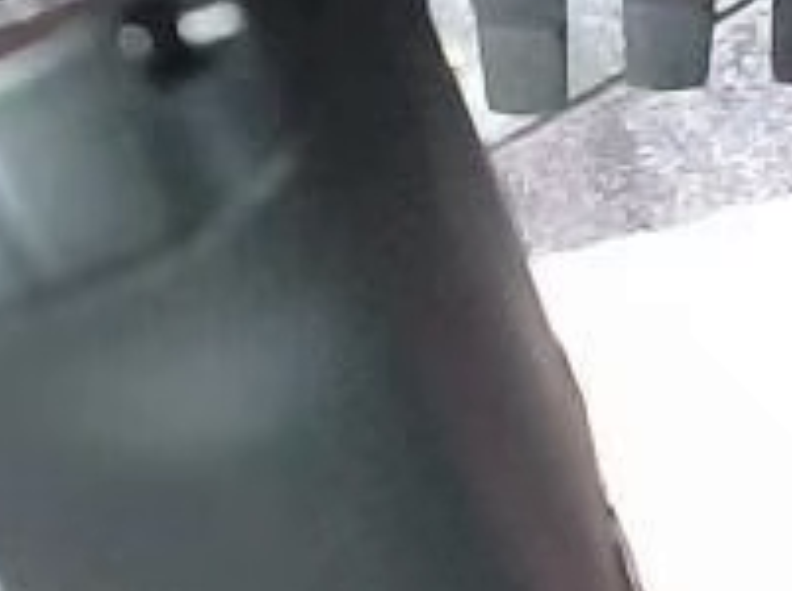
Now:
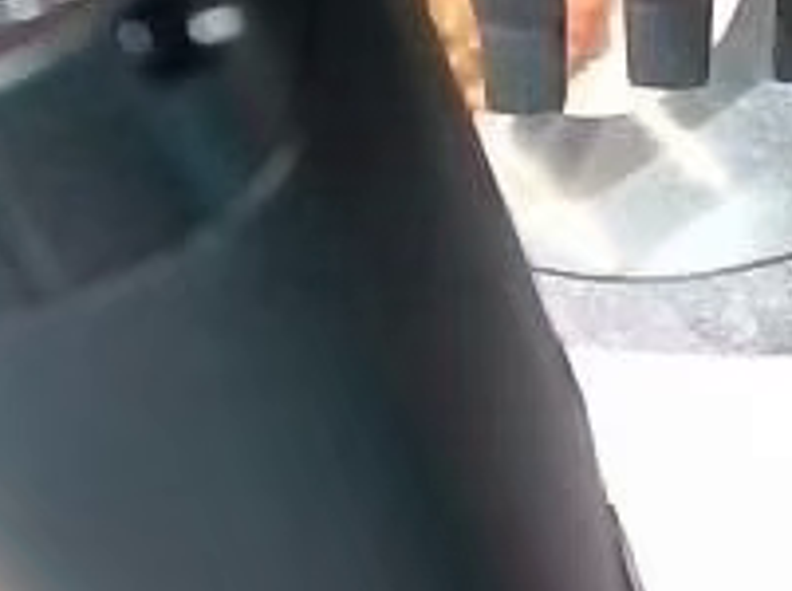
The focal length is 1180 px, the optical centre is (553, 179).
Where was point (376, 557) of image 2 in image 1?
on the gripper
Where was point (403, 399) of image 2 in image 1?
on the gripper
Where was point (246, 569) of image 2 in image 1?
on the gripper
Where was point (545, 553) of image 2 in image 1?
on the gripper
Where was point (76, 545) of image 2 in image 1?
on the gripper
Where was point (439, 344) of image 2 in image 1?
on the gripper
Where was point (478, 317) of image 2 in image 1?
on the gripper
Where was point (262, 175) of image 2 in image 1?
on the gripper
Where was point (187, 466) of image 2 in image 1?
on the gripper
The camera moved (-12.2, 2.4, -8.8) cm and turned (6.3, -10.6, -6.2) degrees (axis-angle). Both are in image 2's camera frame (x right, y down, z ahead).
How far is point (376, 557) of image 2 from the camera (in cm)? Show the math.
In image 1: it moves with the camera, so can't triangulate
Depth by eye ≈ 6.8 cm
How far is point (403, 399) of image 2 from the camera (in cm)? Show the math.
In image 1: it moves with the camera, so can't triangulate
Depth by eye ≈ 6.7 cm
